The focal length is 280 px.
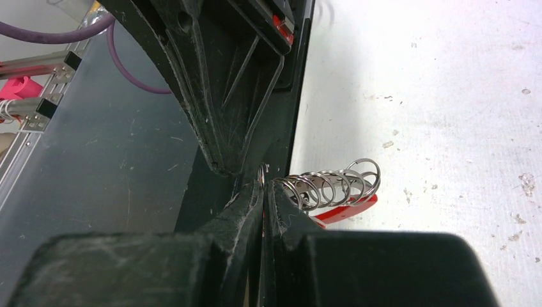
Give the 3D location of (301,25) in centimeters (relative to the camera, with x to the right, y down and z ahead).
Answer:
(5.0, -19.3, 41.8)

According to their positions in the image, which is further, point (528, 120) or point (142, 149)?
point (142, 149)

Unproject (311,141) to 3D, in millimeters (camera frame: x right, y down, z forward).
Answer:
(52, -14, 339)

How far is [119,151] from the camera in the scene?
0.440 meters

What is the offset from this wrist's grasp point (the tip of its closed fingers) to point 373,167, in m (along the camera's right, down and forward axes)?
(0.116, -0.002, 0.151)

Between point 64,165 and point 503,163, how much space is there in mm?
613

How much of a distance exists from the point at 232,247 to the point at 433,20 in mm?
413

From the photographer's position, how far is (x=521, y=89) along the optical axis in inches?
11.19

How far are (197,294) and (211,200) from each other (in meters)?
0.320

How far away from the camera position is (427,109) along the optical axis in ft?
1.010

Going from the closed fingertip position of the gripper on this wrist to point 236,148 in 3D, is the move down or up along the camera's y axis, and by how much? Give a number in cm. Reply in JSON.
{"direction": "up", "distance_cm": 2.1}

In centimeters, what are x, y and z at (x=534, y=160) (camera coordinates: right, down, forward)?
(24.6, 0.7, 25.4)

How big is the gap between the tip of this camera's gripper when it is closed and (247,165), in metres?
0.206

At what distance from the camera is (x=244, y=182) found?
0.344m

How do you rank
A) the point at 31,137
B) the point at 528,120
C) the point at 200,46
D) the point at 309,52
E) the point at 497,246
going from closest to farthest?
the point at 200,46 < the point at 497,246 < the point at 528,120 < the point at 309,52 < the point at 31,137

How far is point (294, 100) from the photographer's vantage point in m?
0.371

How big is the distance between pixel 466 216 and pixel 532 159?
0.269 ft

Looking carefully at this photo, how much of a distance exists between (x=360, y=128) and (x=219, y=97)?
223 mm

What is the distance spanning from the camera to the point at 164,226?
35.5 centimetres

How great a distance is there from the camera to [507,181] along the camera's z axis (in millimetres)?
255

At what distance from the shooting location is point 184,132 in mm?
413

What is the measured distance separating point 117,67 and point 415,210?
1.860 ft

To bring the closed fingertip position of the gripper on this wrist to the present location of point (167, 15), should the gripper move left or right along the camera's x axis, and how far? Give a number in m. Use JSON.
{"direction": "left", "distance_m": 0.045}

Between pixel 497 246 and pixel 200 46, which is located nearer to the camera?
pixel 200 46

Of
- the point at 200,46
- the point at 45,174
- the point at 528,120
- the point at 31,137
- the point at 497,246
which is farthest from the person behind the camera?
the point at 31,137

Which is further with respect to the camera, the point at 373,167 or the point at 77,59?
the point at 77,59

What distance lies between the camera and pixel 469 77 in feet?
1.009
